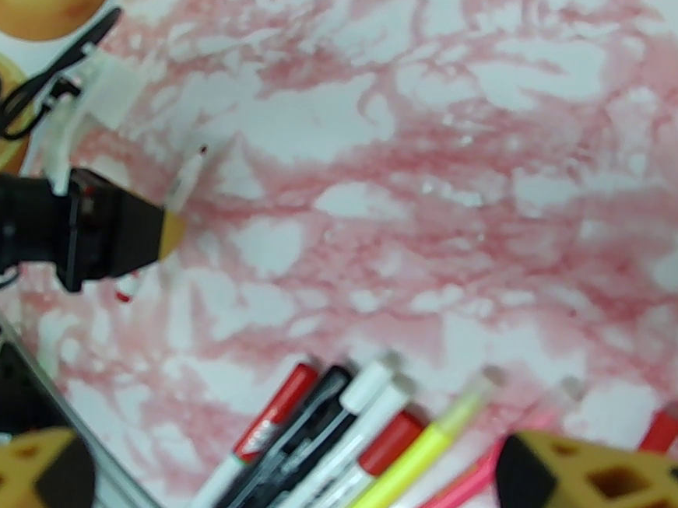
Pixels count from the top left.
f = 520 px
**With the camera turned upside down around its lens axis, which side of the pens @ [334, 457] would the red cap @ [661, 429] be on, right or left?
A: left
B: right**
A

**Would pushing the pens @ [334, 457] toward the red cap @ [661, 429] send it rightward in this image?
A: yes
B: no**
A

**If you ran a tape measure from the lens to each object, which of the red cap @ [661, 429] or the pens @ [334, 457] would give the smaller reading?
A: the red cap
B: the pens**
A

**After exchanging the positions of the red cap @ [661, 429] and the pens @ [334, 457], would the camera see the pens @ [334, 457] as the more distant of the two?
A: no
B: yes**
A

